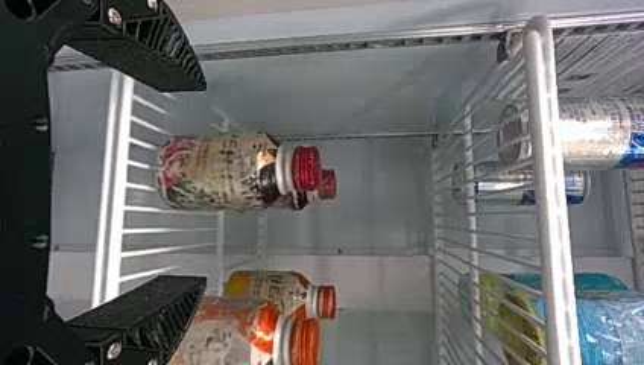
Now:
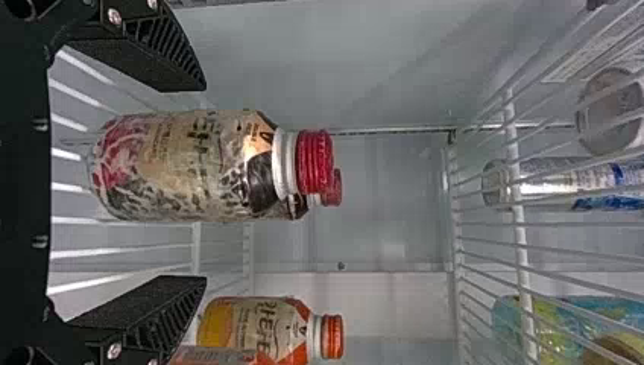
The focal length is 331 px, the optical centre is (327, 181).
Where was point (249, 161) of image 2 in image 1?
[261, 170]
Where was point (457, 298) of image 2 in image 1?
[437, 278]
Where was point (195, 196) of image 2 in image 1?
[224, 193]
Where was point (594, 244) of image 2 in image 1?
hidden
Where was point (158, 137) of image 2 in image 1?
[200, 153]
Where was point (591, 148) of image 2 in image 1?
[502, 159]
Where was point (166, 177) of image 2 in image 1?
[205, 179]
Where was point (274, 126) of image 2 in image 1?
[277, 144]
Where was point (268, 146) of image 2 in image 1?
[273, 159]
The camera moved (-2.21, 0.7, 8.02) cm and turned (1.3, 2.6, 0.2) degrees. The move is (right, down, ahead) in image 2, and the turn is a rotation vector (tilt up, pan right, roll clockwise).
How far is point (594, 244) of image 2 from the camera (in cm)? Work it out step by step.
Same point in image 1: hidden, so can't triangulate
Estimated depth ≈ 44.1 cm
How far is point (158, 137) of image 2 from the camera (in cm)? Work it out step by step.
Same point in image 1: (200, 153)
Lens distortion: small
Corrected for the turn = (200, 153) rotated by (-1.3, -2.6, -0.2) degrees = (183, 161)
Shift in x = 183 - 158 = 25 px
Pixels from centre = 183 - 327 = -144 px
Depth = (focal length * move right - pixels from centre * move ahead) / shift = (331 * (-2.21) - (-144) * 8.02) / 25 = (-731.51 - (-1154.88)) / 25 = 423.37 / 25 = 16.9 cm
